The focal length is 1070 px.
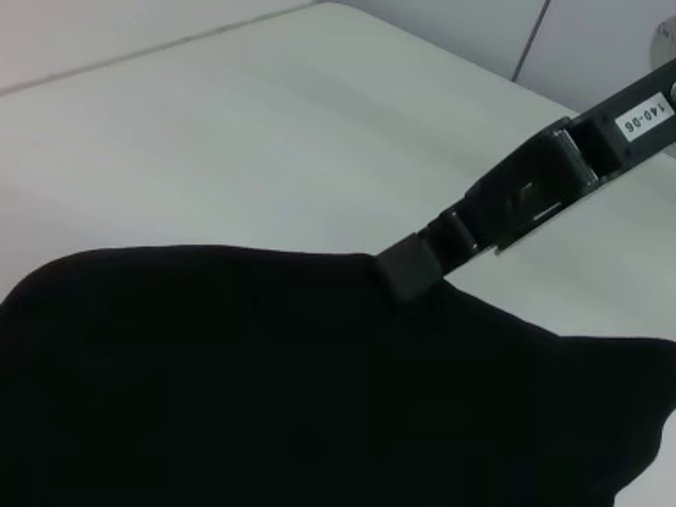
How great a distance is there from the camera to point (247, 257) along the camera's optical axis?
0.454 meters

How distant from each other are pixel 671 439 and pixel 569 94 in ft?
1.433

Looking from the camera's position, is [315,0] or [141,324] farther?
[315,0]

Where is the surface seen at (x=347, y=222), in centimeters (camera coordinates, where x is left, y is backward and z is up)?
(-0.5, -54.0, 1.6)

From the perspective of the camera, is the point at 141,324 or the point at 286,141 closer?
the point at 141,324

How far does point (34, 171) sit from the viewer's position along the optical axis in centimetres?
47.9

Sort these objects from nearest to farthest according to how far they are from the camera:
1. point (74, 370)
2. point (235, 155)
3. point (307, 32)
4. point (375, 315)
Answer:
point (74, 370) → point (375, 315) → point (235, 155) → point (307, 32)

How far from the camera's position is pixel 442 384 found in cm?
42.2

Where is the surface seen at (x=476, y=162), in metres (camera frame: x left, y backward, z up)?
(-0.087, -0.671, 0.057)

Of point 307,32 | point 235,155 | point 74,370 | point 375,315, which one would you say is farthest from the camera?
point 307,32

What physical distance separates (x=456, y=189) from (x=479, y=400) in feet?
0.741

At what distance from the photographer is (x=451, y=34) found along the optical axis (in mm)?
870

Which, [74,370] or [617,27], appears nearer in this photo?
[74,370]

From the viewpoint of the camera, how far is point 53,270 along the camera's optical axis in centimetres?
40.9

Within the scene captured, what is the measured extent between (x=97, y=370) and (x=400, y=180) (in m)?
0.278

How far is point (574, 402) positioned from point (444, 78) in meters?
0.409

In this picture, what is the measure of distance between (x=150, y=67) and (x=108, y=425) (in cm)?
32.1

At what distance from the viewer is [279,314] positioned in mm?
427

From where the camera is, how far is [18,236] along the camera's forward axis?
0.432 metres

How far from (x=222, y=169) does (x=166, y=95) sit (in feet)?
0.264

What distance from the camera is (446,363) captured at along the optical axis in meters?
0.435

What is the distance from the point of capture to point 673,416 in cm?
48.5

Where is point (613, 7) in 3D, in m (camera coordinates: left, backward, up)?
(-0.212, -0.815, 0.190)
